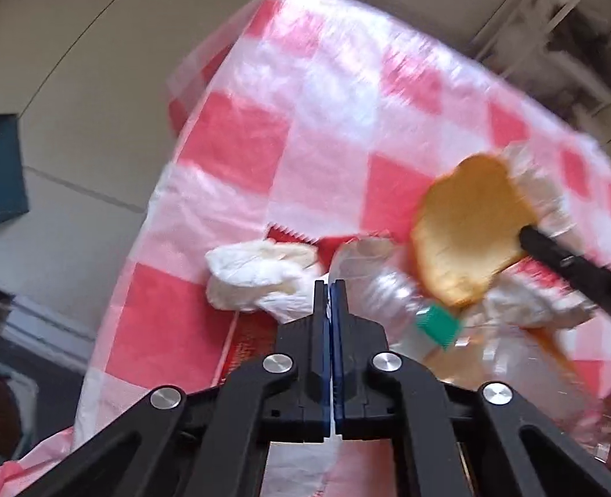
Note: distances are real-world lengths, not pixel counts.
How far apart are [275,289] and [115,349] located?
0.273ft

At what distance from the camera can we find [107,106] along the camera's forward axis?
620mm

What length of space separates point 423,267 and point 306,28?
19.8 centimetres

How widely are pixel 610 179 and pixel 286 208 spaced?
43.2 cm

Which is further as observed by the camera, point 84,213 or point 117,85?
point 117,85

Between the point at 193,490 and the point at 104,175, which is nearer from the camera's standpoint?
the point at 193,490

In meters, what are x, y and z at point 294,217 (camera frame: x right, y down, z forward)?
(-0.006, -0.017, 0.196)

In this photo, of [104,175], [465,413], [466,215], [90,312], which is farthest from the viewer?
[104,175]

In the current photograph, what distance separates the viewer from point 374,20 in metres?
0.268

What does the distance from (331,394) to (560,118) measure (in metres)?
1.075

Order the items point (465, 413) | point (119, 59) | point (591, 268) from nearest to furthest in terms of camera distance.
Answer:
point (465, 413)
point (591, 268)
point (119, 59)

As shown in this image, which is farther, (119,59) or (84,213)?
(119,59)

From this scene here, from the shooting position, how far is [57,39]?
614mm

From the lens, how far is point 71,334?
49.5cm

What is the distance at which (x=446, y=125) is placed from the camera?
0.835 ft

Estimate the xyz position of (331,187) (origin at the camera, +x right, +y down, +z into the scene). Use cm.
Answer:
(1.6, -3.6, 20.8)

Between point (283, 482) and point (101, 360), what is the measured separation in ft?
0.346

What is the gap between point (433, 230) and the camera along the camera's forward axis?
0.196 meters

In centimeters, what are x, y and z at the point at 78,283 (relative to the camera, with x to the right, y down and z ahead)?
(-38.8, 7.3, 52.4)

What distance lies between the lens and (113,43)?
65.9cm

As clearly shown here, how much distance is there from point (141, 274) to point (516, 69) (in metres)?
1.008

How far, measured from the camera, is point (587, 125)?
0.693 meters

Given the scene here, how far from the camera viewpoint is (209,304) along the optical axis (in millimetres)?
169
